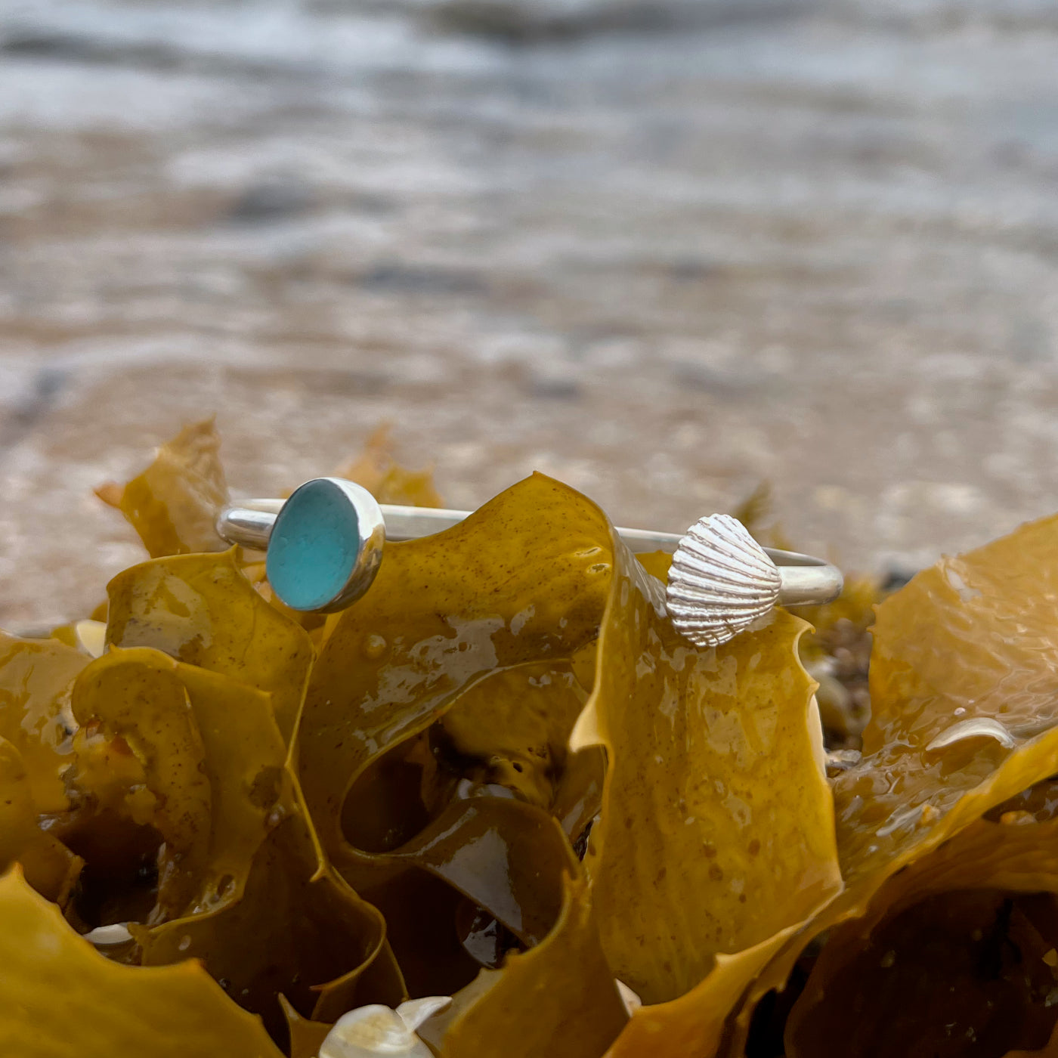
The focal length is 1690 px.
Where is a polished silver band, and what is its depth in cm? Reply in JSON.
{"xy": [695, 576], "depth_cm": 15.9}
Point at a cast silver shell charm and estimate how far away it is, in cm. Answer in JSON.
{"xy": [719, 581], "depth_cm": 16.0}
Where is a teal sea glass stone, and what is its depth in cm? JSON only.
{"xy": [313, 546], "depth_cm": 17.4}
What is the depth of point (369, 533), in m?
0.169
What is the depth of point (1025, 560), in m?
0.188
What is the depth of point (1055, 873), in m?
0.162
